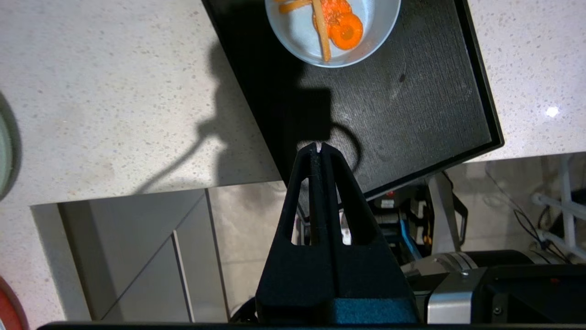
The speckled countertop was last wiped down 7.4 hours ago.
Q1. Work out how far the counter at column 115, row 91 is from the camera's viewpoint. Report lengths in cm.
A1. 32.1

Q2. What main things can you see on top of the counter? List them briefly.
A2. black tray, pale bowl, orange food pieces

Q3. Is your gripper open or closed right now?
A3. Your gripper is closed, with its fingertips together.

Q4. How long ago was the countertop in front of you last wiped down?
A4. It was last wiped down 7.4 hours ago.

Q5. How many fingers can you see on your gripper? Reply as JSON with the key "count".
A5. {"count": 2}

